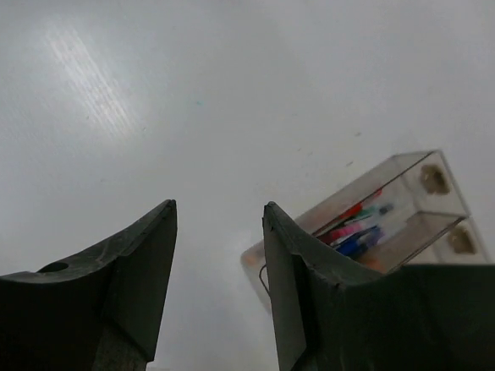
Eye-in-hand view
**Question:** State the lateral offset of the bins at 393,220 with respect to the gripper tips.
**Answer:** It comes to 19.6cm right.

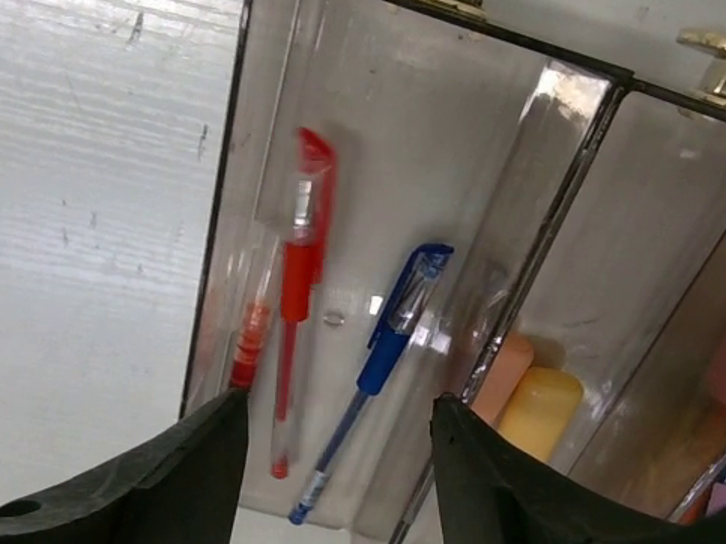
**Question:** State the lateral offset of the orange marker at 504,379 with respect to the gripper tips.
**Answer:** It comes to 5.7cm right.

